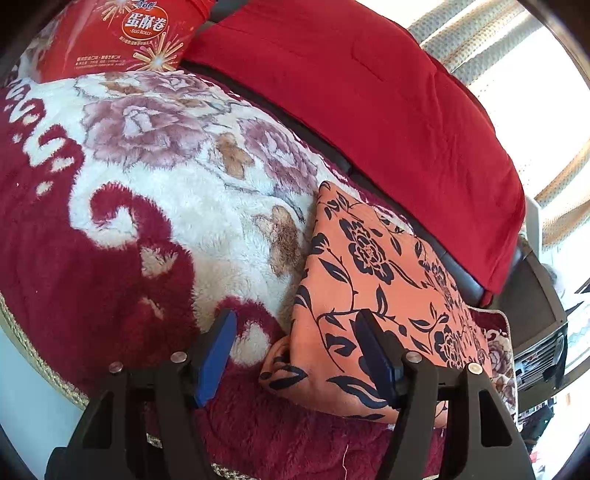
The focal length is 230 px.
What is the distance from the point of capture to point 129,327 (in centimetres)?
8.0

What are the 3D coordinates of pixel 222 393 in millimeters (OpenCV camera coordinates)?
(-36, 69, 94)

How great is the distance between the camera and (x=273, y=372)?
10.6 centimetres

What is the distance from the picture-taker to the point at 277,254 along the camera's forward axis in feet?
0.567

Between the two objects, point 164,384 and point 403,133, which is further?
point 403,133

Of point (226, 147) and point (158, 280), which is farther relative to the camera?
point (226, 147)

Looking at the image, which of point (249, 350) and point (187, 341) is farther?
point (249, 350)

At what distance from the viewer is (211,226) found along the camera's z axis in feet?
0.451

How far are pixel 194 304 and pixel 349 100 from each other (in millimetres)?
482

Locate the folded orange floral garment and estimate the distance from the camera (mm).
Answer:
(372, 295), 180 mm

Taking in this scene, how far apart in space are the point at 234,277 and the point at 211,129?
0.148 meters

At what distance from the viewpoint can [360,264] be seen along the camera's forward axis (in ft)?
0.639

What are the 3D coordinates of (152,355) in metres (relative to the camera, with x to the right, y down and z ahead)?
(-0.065, 0.046, 0.082)

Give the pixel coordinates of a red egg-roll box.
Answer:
(122, 37)

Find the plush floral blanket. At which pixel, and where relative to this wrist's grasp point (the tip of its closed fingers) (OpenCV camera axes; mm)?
(148, 192), offset (-88, -72, -17)

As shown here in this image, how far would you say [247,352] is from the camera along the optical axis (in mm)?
115

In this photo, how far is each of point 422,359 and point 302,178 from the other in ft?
0.789

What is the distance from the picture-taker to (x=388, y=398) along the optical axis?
0.064 metres

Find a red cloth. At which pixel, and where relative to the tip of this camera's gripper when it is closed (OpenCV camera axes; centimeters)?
[369, 92], offset (16.7, -39.1, 25.7)

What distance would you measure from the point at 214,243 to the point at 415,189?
0.477 m

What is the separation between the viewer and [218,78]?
344 millimetres
